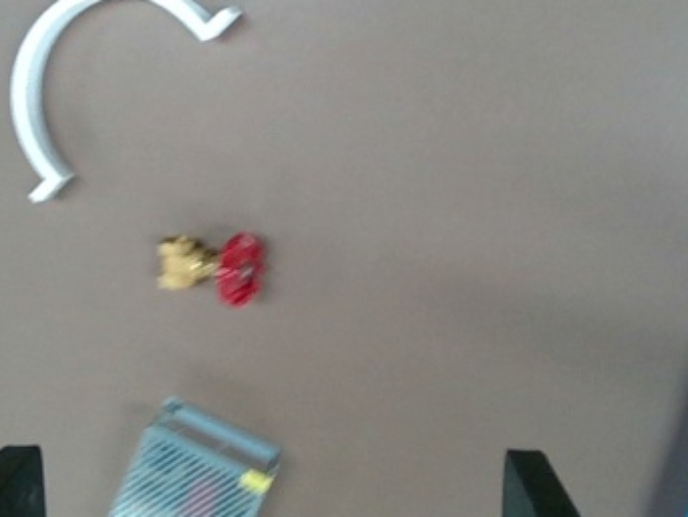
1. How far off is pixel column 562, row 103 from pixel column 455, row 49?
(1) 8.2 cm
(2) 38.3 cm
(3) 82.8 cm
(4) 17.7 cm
1
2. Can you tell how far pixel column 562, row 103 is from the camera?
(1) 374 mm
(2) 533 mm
2
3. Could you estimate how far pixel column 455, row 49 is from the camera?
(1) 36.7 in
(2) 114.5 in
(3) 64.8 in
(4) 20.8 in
4
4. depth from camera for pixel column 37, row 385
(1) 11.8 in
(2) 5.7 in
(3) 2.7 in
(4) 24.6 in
4
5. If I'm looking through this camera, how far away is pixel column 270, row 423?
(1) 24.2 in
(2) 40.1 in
1
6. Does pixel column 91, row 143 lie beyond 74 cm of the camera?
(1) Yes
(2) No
2
